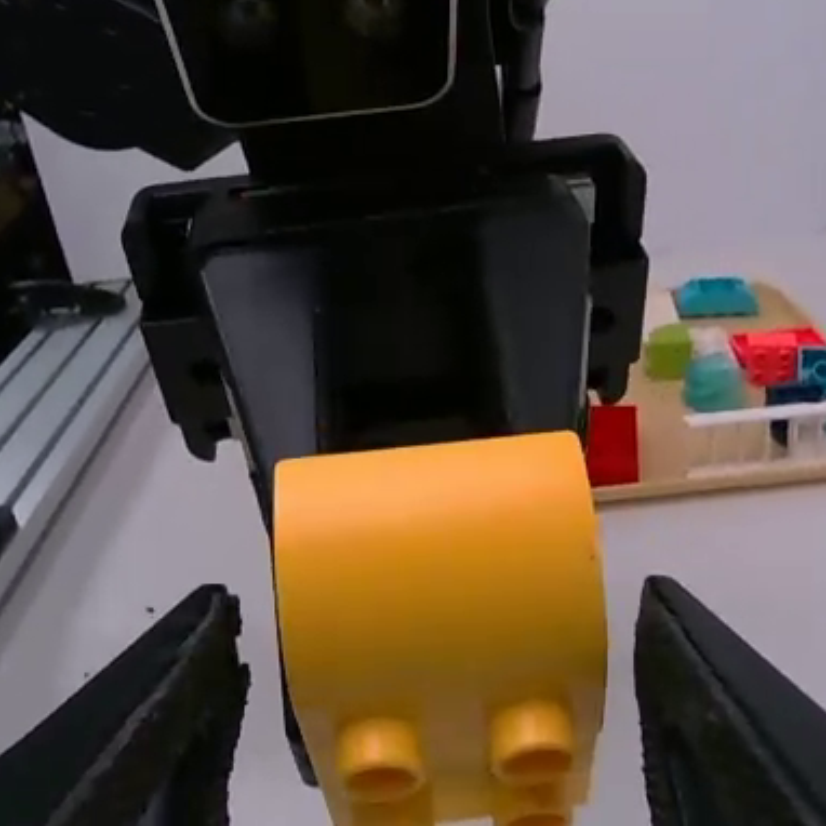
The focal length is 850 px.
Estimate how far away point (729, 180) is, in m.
0.81
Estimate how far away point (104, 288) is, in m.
0.82
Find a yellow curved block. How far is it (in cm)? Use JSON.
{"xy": [437, 567], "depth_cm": 8.1}
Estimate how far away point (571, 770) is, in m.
0.09
